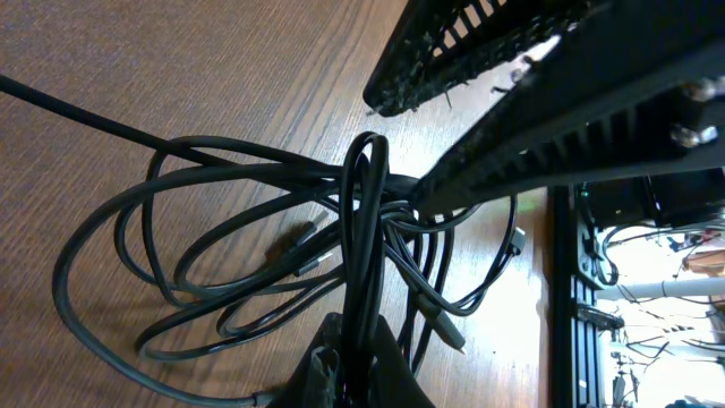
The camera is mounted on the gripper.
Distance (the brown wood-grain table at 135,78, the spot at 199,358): 6 inches.
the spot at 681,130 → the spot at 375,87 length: 3 inches.
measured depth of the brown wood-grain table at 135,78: 8 inches.
